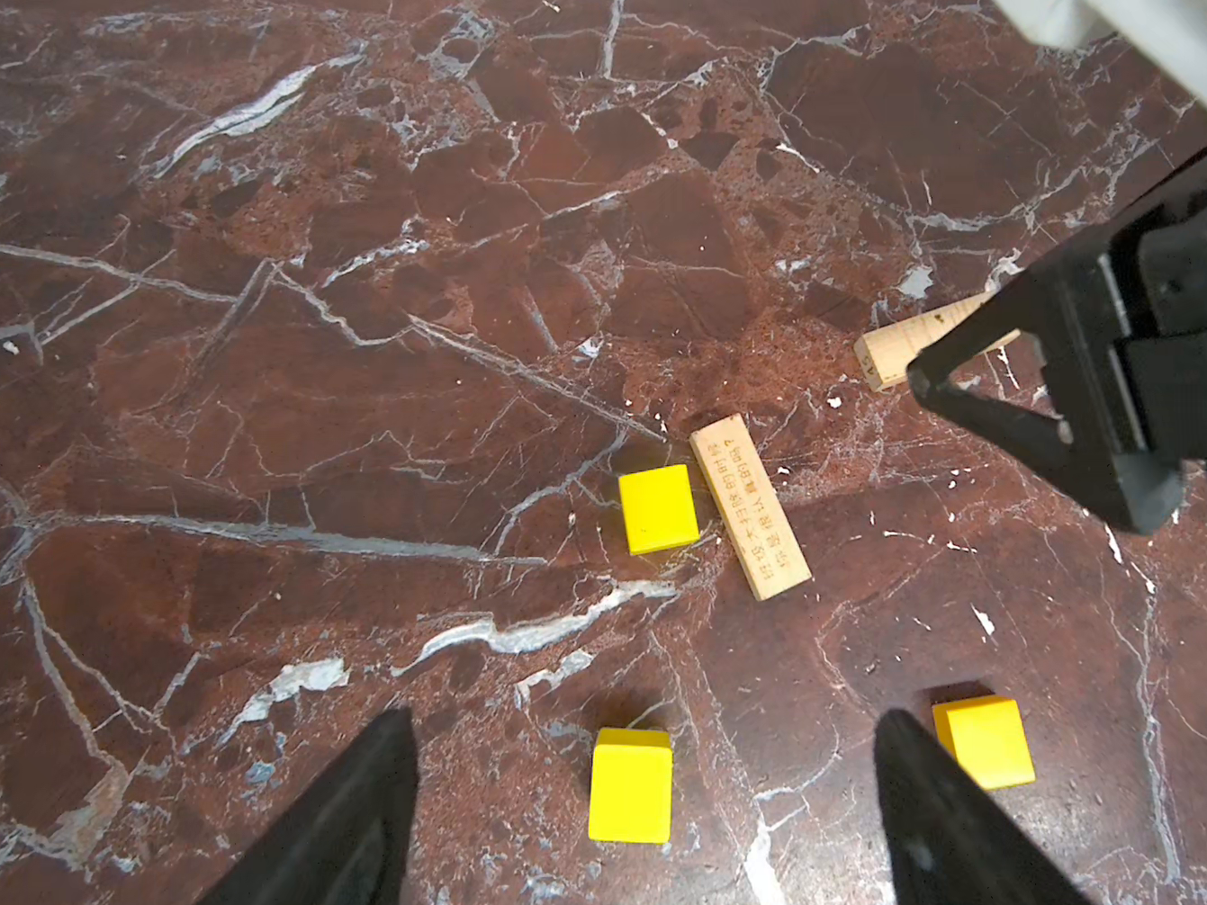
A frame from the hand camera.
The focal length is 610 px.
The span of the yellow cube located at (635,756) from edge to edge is 3.0 centimeters.
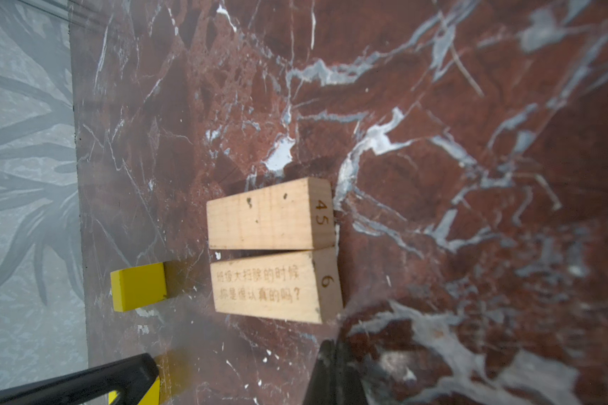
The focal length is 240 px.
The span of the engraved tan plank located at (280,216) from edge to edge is 2.4 centimeters.
